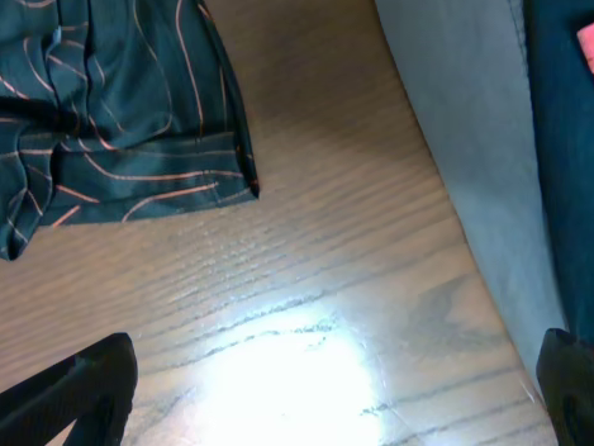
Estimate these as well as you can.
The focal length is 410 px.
What's the planar correction from the current tool axis to the cloth near (x=90, y=133) in inches?
Answer:
left by 4.8 and up by 0.9
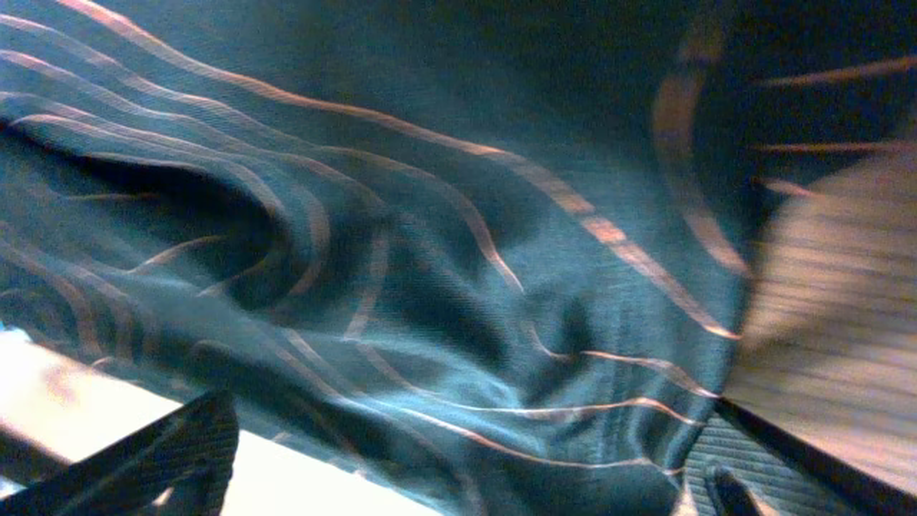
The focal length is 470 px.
What's the planar correction from the current tool axis to the black fabric near (x=354, y=220) in inches?
Answer:
left by 0.8 and up by 1.6
